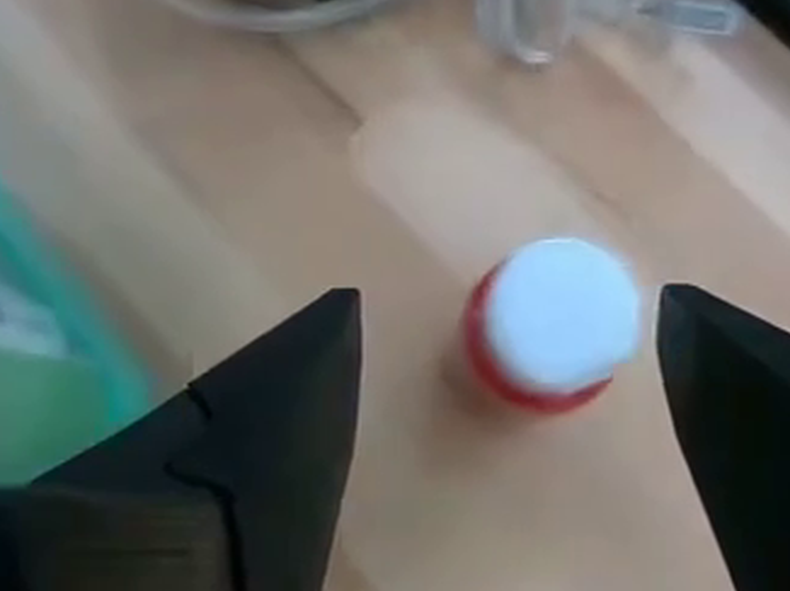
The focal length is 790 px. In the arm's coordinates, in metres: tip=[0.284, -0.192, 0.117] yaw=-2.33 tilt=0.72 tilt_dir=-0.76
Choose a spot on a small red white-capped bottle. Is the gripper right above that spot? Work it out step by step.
Small red white-capped bottle: at (551, 318)
Spot straight below the gripper: (514, 358)
Error right in the picture ≈ 0.007 m
Error up in the picture ≈ 0.007 m
Picture right, in the arm's axes = (cos(yaw), sin(yaw)) = (cos(-2.33), sin(-2.33)) = (-0.688, -0.725)
Picture up, in the arm's axes = (-sin(yaw), cos(yaw)) = (0.725, -0.688)
Move = error right * picture right + error up * picture up = 0.007 * (-0.688, -0.725) + 0.007 * (0.725, -0.688) = (0.000, -0.010) m
New position = tip + move = (0.284, -0.192) + (0.000, -0.010) = (0.284, -0.202) m
Distance to move = sqrt(0.000^2 + (-0.010)^2) = 0.010 m
Lined up (within 0.02 m)? 0.010 < 0.02, so yes
